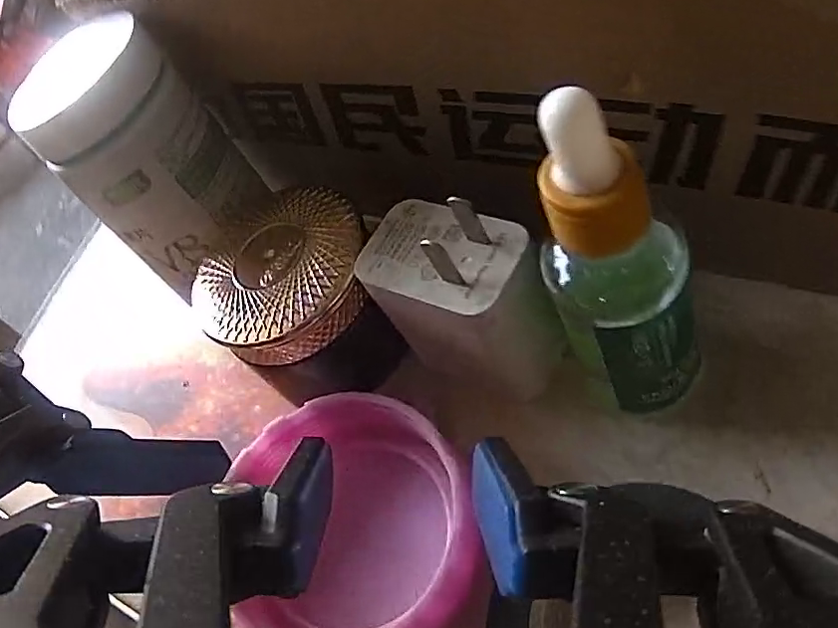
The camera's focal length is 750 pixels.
1. To push the dropper bottle near <618, 263> off the farther of the photo's left and right edges, which side of it do I poke, right or left?
Right
2. Imagine a barrier running down the left edge of the frame. Which would be nearer to it sideways, the charger plug or the dropper bottle near <618, 263>?
The charger plug
